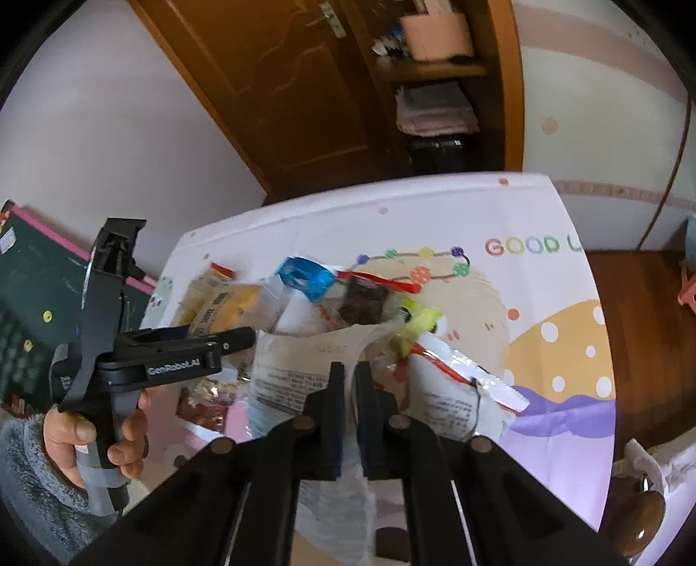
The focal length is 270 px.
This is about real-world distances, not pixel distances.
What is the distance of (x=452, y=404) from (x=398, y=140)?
1358 mm

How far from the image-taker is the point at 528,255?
0.678ft

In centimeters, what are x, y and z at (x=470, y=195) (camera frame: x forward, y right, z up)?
(26.3, 13.9, 11.8)

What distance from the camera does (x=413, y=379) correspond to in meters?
0.150

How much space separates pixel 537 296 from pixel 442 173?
862 mm

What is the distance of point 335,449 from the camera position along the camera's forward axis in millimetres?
72

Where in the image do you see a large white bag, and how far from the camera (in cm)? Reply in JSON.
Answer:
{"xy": [296, 379], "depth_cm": 14.5}

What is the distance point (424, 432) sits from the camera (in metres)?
0.074

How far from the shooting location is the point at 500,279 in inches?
8.17

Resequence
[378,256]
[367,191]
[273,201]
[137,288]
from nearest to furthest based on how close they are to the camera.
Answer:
[378,256] < [367,191] < [137,288] < [273,201]

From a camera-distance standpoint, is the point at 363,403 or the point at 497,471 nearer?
the point at 497,471

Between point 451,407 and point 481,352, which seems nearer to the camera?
point 451,407

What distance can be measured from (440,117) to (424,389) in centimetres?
91.7

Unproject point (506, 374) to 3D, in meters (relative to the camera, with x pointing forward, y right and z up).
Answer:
(0.171, 0.119, -0.056)

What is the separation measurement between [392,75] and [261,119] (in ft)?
2.981

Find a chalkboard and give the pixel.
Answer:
(30, 305)

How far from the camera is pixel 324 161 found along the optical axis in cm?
135.1

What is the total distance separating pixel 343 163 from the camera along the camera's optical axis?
1.349 m

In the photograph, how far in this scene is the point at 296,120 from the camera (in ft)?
3.678
